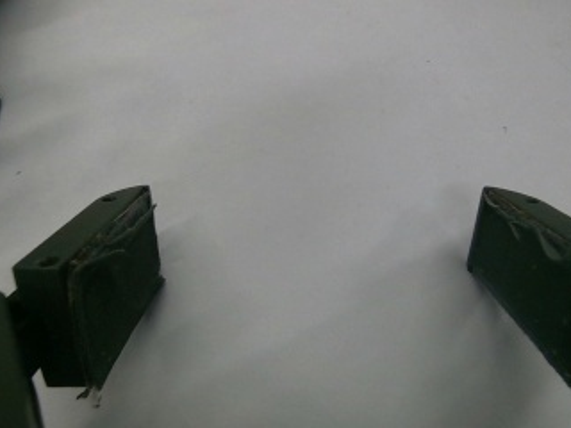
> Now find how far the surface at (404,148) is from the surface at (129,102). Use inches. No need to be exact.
3 inches
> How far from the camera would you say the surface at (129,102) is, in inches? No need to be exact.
5 inches
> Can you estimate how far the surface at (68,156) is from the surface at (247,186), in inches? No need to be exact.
2 inches
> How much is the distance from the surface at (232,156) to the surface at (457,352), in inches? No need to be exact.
3 inches
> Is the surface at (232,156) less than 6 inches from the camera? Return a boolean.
True
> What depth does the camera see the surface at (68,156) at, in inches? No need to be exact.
5 inches
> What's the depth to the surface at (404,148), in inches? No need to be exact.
5 inches
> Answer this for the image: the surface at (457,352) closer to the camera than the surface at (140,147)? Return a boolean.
True
